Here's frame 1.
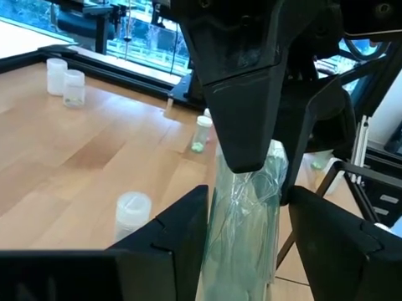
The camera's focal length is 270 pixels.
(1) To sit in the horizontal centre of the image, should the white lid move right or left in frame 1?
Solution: right
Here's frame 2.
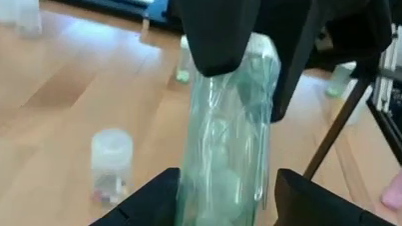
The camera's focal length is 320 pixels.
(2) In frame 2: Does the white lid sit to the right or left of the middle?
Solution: left
